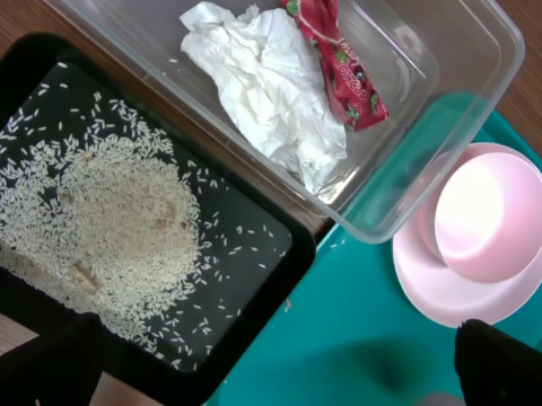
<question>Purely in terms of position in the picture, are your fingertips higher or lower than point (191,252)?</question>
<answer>lower</answer>
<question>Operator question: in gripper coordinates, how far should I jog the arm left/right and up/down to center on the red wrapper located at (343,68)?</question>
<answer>4.7 centimeters right, then 4.2 centimeters up</answer>
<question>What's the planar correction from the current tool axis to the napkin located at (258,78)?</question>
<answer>1.9 centimeters left, then 3.4 centimeters up</answer>
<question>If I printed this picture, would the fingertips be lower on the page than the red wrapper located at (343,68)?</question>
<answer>yes</answer>
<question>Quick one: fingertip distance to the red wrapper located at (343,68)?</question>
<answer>23.6 centimeters</answer>
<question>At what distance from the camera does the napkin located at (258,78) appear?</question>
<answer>29.1 centimeters</answer>
